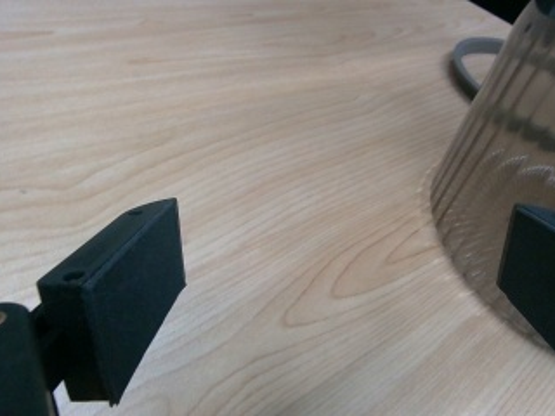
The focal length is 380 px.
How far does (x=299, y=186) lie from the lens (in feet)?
0.738

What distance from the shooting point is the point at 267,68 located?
0.311 metres

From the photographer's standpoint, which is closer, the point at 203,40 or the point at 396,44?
the point at 203,40

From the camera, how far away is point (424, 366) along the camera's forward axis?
0.162m

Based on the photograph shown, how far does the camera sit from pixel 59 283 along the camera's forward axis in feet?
0.210

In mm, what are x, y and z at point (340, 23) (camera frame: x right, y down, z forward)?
(69, -200, 402)

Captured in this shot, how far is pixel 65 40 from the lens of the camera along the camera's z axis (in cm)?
28.6

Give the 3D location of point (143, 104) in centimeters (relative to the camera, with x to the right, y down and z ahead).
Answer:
(-8.7, -6.7, 25.2)

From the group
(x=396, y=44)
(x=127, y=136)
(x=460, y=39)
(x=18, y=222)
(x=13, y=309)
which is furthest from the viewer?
(x=460, y=39)

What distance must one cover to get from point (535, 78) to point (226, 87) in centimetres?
20.0

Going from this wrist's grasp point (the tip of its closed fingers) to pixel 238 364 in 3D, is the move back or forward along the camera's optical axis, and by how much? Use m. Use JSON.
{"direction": "forward", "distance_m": 0.040}

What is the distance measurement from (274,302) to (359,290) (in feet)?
0.142

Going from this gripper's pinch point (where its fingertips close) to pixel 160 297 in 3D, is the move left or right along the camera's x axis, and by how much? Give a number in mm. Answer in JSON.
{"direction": "left", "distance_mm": 45}

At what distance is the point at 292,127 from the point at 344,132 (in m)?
0.038

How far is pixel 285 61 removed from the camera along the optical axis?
32.4cm

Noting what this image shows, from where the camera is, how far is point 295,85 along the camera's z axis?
0.983 feet

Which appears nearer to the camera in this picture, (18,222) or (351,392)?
(351,392)

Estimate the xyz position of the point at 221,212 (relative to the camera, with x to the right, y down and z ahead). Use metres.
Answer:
(-0.029, 0.002, 0.203)

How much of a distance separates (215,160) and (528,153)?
163 mm

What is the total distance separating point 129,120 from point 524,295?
0.748ft

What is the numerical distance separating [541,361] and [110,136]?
0.853ft

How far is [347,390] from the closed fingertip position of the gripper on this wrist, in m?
0.079

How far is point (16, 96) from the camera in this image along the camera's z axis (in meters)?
0.237

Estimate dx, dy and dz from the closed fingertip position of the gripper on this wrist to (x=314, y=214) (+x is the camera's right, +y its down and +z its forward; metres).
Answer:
(0.003, -0.004, 0.100)

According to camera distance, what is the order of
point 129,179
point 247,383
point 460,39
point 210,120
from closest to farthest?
point 247,383 → point 129,179 → point 210,120 → point 460,39

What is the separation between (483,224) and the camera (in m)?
0.182

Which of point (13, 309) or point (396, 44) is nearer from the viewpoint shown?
point (13, 309)
